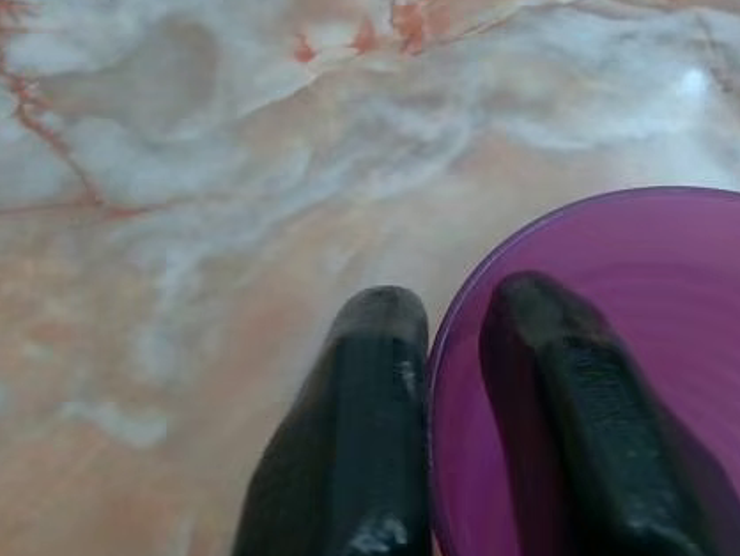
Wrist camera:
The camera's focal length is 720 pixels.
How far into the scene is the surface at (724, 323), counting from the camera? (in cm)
Roughly 13.1cm from the viewpoint.

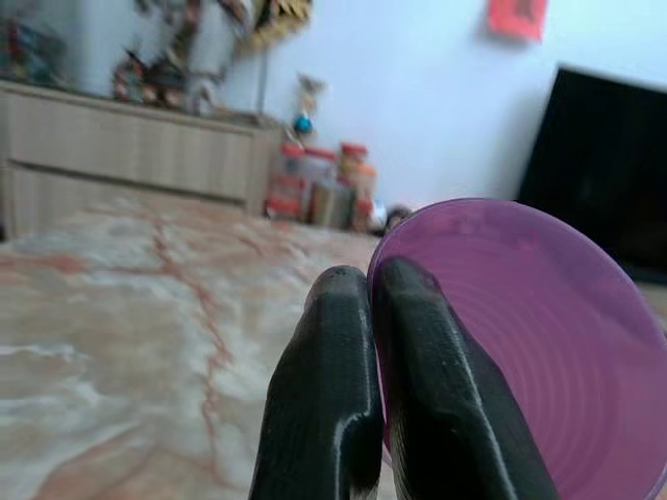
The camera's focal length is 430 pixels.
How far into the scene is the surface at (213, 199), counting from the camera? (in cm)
Roughly 100.5cm from the viewpoint.

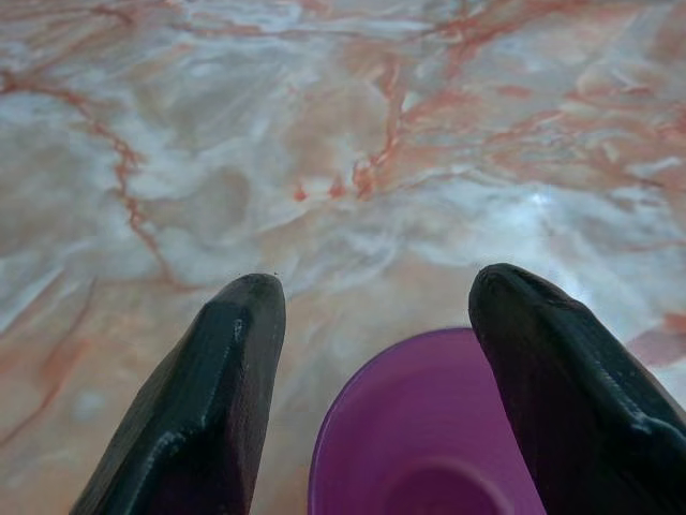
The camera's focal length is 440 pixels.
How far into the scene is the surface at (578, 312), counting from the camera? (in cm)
Roughly 7.3cm from the viewpoint.

